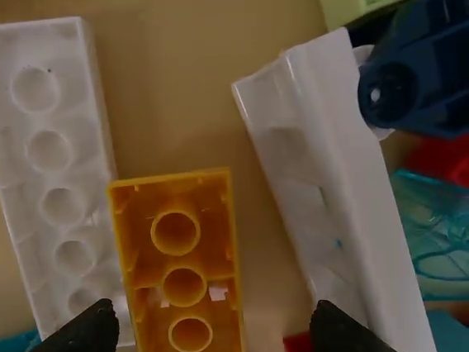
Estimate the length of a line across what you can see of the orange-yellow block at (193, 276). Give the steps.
Physical size ≈ 3.2 cm
Endpoints: (125, 285), (239, 271)
Apparent size = √((239 - 125)² + (285 - 271)²) = 115 px
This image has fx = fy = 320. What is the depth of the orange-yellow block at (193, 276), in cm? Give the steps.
Distance = focal length × physical size / apparent size = 320 × 3.2 / 115 = 8.9 cm
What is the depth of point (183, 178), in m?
0.083
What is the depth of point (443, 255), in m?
0.090
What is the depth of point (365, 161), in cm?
6.8
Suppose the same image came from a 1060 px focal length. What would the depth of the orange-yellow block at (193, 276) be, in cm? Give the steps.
Distance = focal length × physical size / apparent size = 1060 × 3.2 / 115 = 29.5 cm
